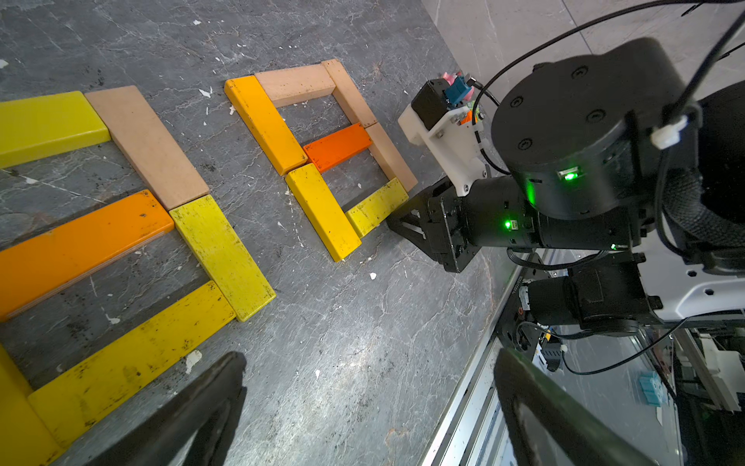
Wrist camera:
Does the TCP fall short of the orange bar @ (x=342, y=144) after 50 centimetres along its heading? Nope.
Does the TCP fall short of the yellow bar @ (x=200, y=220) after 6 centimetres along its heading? Yep.
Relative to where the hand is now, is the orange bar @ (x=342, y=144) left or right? Left!
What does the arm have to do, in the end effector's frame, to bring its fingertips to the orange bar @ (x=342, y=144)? 3.1 centimetres left / 3.0 centimetres up / 23.1 centimetres forward.
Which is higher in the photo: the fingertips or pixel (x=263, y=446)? The fingertips.
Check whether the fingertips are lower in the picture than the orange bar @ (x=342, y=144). Yep.
